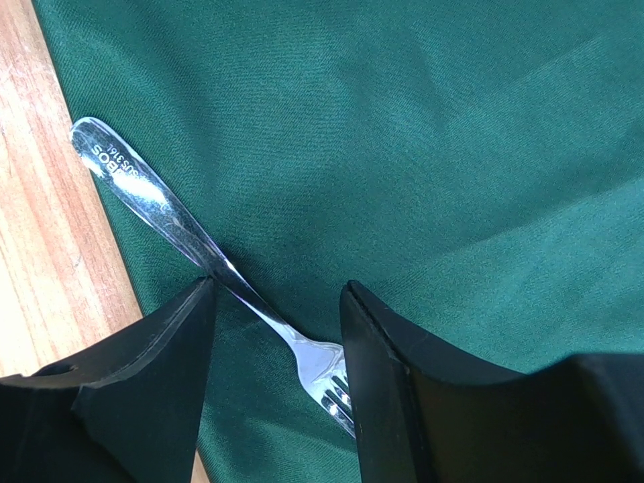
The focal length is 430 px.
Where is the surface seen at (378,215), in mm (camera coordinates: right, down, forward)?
(20, -10, 162)

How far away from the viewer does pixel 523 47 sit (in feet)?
0.548

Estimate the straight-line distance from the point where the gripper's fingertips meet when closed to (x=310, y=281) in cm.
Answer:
1.6

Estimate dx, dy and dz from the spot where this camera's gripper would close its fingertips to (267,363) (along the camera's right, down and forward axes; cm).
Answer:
(-0.4, 2.9, 1.1)

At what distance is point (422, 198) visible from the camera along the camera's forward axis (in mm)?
166

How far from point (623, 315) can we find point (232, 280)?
0.175m

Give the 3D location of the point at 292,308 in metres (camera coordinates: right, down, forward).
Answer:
(-0.011, 0.025, 0.159)

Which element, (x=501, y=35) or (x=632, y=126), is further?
(x=632, y=126)

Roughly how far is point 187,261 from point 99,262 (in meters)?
0.029

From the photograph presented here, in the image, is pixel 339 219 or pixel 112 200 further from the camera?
pixel 339 219

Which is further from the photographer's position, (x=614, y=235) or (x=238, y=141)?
(x=614, y=235)

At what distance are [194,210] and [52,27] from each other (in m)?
0.069

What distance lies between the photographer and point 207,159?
14.0 centimetres

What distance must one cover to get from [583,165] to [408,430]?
0.158 m

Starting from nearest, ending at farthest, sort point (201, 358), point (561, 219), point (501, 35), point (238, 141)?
point (201, 358)
point (238, 141)
point (501, 35)
point (561, 219)

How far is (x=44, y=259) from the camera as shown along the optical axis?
0.132m

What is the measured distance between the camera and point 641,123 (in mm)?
188

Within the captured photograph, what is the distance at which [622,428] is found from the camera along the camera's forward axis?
33 millimetres

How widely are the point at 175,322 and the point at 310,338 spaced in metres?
0.073

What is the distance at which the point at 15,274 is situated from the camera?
0.131 meters

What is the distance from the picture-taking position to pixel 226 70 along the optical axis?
0.450ft

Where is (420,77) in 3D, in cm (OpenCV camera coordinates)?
(3.5, -5.8, 15.7)

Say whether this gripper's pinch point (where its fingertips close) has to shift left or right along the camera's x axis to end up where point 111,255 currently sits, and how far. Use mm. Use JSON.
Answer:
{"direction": "left", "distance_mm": 55}

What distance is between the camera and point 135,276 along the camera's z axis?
0.140 metres

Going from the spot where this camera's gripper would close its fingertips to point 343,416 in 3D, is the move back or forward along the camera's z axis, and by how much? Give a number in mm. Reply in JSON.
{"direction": "forward", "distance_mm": 23}

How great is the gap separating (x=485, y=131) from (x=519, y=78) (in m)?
0.023

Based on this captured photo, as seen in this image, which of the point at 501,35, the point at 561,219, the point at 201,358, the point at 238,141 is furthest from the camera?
the point at 561,219
